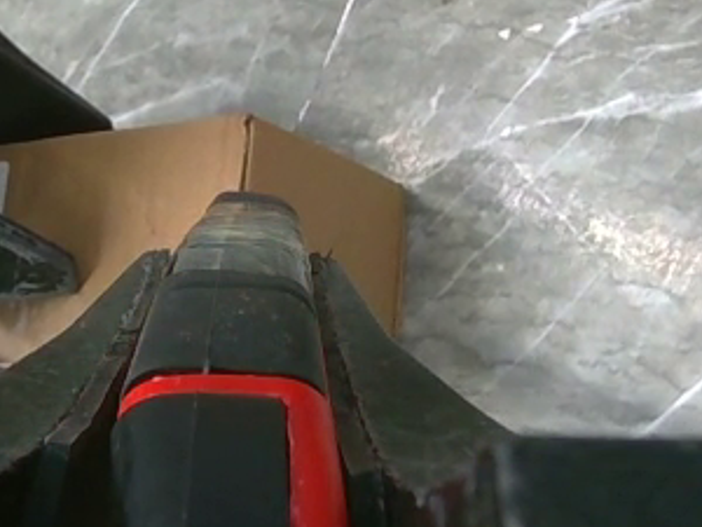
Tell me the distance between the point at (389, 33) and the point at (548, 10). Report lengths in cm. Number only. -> 6.2
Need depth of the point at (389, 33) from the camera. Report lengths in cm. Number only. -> 34.5
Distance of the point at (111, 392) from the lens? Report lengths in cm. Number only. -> 9.2
